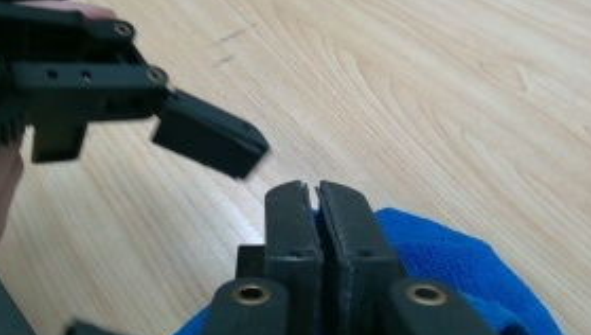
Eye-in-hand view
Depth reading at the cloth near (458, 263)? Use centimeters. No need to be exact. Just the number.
16
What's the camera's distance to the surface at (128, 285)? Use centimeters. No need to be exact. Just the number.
22
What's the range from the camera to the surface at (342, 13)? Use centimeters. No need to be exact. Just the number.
34
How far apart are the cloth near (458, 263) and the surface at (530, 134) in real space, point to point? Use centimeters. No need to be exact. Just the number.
13
